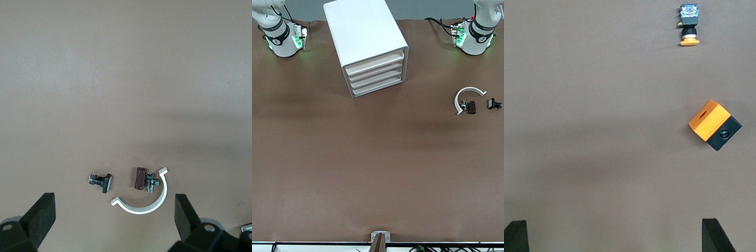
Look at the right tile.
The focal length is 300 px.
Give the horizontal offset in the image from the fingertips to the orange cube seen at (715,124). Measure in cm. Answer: 17.2 centimeters to the right
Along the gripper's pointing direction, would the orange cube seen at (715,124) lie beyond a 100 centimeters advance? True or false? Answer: false
